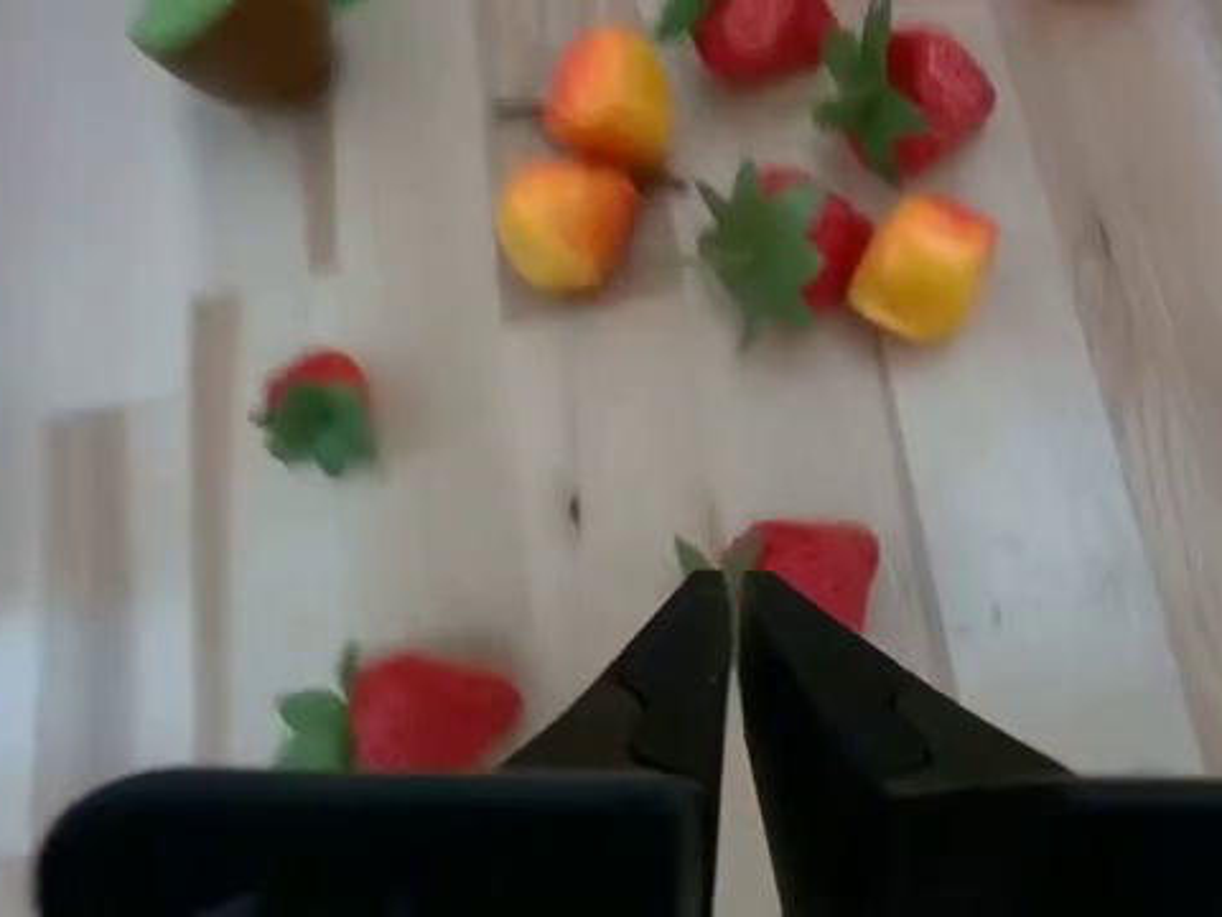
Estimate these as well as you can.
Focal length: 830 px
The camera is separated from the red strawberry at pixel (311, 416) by 0.192 metres.
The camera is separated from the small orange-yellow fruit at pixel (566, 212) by 0.184 metres.
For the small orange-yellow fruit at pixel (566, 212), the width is 0.030 metres.
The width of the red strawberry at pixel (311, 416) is 0.026 metres.
